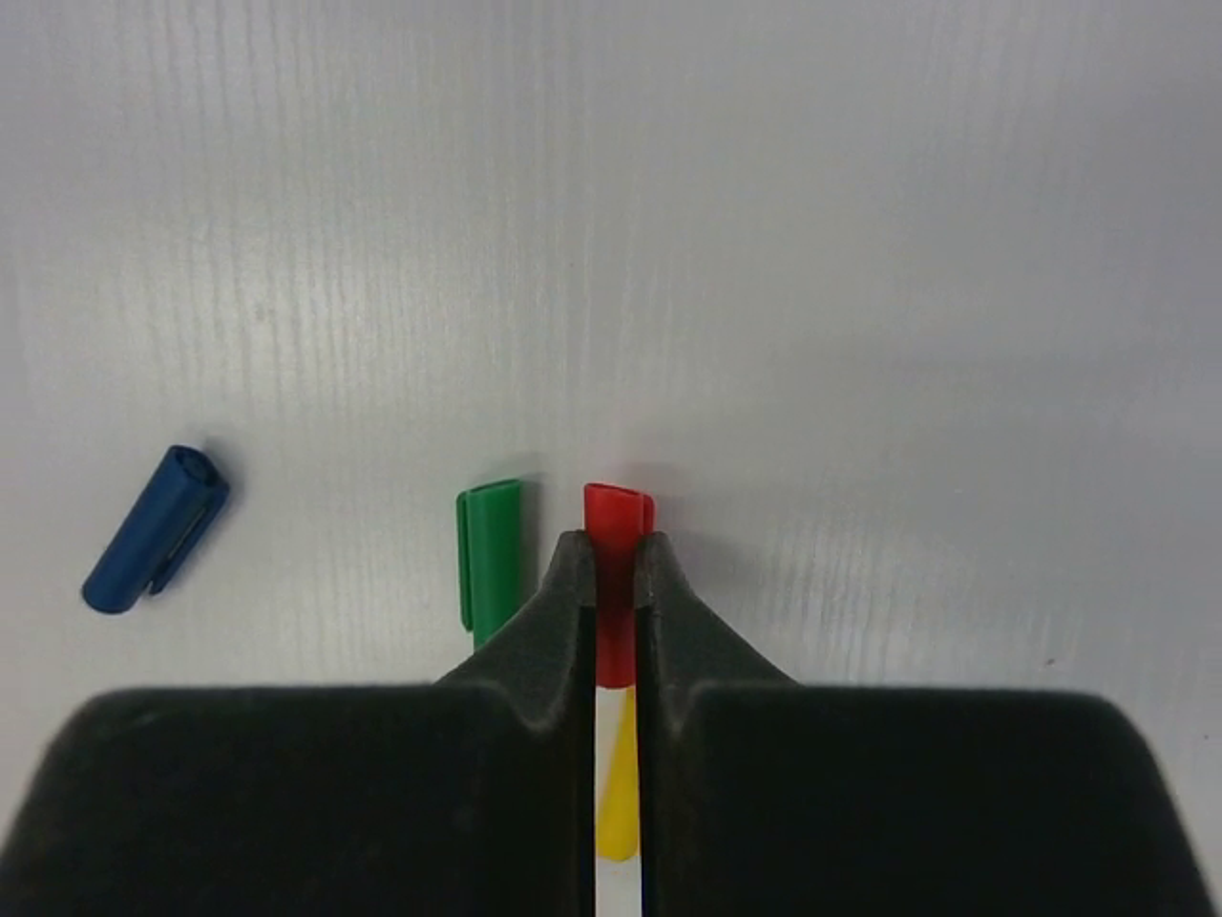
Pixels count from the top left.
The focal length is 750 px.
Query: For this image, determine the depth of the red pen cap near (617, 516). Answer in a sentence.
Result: Its depth is about 13.9 cm.
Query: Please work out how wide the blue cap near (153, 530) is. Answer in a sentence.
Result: I'd put it at 1.4 cm.
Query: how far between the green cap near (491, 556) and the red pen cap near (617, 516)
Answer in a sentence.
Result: They're about 3.2 cm apart.
